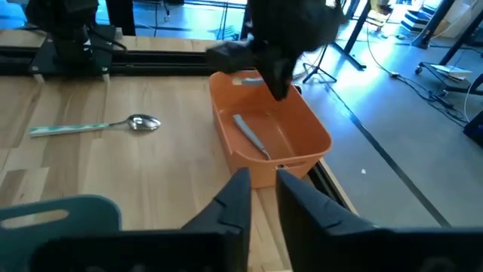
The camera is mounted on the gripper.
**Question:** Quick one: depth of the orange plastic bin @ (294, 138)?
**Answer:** 41.6 cm

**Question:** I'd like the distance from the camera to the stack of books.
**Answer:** 265.3 cm

